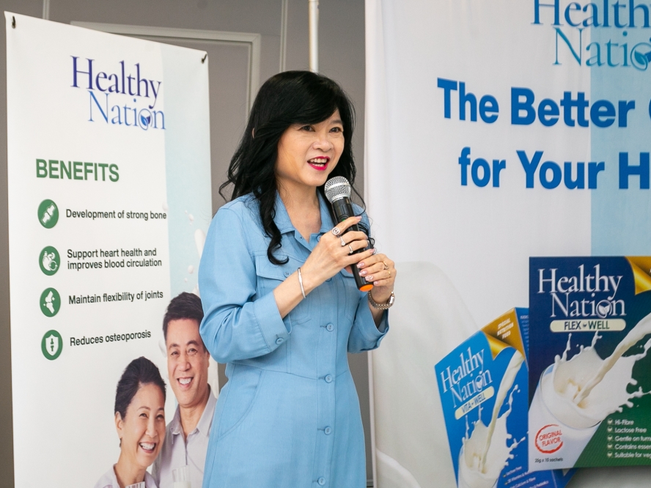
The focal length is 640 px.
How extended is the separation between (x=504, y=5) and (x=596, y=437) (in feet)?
6.32

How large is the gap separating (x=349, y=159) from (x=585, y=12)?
5.82 feet

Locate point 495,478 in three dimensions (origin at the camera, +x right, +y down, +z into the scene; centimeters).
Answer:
(73, 101, 274)

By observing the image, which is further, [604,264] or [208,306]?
[604,264]

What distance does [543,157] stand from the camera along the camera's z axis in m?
2.80

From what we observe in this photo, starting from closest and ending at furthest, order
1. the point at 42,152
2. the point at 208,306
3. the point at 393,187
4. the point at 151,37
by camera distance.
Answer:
the point at 208,306 → the point at 42,152 → the point at 393,187 → the point at 151,37

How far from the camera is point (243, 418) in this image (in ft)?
4.55

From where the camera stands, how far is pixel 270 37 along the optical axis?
346 centimetres

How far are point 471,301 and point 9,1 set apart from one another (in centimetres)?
250

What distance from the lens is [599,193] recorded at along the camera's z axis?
2806 mm

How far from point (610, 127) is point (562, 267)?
0.65 m

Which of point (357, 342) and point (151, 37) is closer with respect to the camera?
point (357, 342)

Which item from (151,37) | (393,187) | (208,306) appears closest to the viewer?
(208,306)

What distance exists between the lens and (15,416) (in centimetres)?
210

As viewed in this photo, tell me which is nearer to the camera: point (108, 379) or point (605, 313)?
point (108, 379)

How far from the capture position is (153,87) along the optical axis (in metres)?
2.48

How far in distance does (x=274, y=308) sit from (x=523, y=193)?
5.94 ft

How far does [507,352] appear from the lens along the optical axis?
2767 mm

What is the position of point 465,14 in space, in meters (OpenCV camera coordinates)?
(0.60, -0.98, 2.72)

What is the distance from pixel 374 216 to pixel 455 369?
2.45ft

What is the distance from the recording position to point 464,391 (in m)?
2.73

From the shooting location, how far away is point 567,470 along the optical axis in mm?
2812

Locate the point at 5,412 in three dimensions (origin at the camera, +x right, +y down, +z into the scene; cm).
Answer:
(-150, 79, 298)
